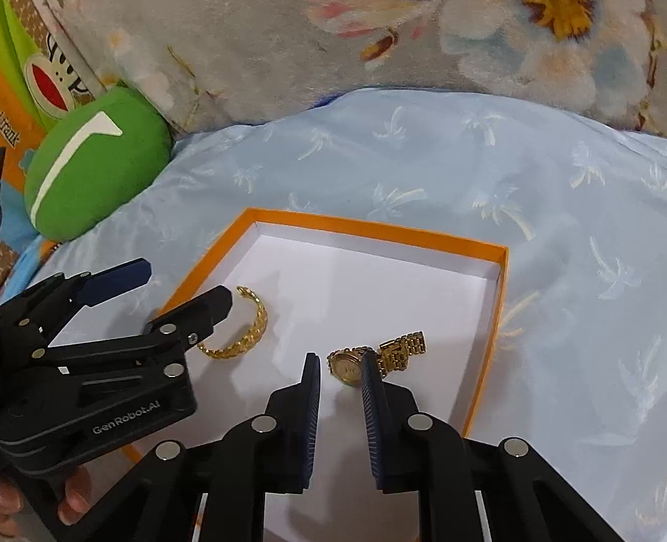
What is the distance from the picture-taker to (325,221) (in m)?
0.225

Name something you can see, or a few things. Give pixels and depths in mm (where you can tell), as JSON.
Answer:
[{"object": "box", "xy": [374, 229], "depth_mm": 208}, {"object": "bangle", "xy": [242, 333]}]

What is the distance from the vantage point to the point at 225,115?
0.429 m

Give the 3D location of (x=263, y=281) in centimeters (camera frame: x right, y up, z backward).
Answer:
(-5.4, -0.8, -23.7)

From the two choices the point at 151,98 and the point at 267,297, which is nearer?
the point at 267,297

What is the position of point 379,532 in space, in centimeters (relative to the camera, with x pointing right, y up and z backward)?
(2.1, -12.3, -10.9)

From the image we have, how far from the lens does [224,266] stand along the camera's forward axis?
247 millimetres

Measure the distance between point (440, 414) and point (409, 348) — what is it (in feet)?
0.134

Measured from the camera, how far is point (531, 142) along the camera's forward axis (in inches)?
8.38

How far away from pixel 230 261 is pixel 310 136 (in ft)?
0.561

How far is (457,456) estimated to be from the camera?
0.061 meters

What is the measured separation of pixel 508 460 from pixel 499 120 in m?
0.276

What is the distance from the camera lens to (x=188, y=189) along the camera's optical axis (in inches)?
14.12

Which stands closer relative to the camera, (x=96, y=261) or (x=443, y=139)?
(x=443, y=139)

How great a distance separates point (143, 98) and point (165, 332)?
57.9 cm

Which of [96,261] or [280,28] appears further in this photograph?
[96,261]

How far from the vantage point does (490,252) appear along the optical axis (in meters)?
0.172

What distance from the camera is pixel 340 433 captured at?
0.492 ft
